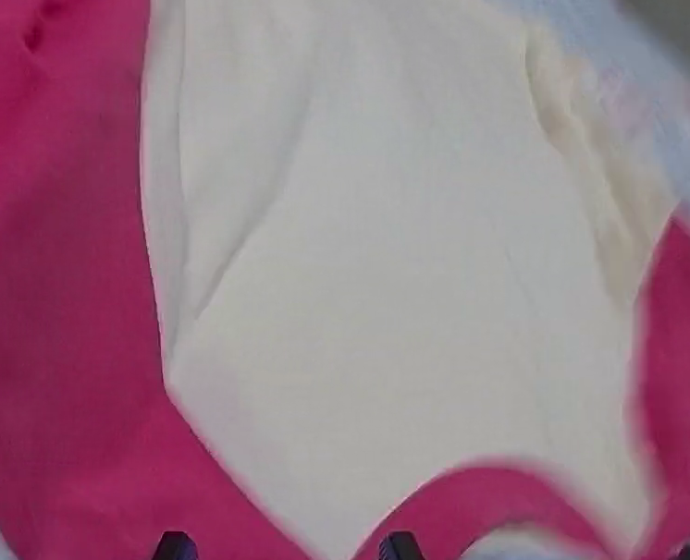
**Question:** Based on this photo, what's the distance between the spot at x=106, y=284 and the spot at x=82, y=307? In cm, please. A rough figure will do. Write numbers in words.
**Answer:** One centimetre

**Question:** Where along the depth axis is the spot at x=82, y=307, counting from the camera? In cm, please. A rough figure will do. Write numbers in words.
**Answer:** Twelve centimetres

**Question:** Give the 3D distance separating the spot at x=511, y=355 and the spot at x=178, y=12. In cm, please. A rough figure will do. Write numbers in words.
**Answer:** Nineteen centimetres

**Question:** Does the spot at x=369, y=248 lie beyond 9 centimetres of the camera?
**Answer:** Yes

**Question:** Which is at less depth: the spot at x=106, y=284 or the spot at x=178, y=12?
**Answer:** The spot at x=106, y=284

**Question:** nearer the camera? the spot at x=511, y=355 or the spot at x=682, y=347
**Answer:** The spot at x=511, y=355

